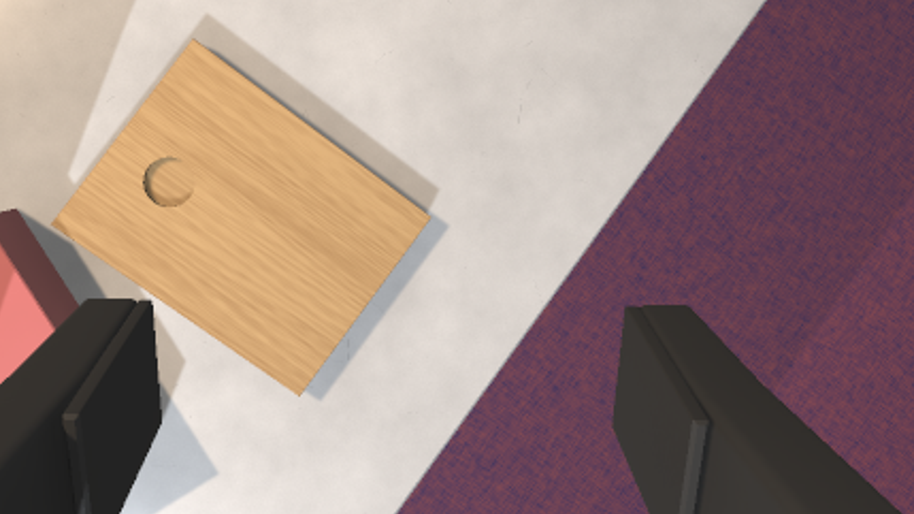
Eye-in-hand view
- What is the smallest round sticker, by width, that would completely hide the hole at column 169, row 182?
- Approximately 3 centimeters
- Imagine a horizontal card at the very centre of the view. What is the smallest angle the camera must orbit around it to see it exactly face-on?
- Approximately 14 degrees
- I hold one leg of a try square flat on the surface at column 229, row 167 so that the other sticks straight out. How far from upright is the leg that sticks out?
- Approximately 0 degrees
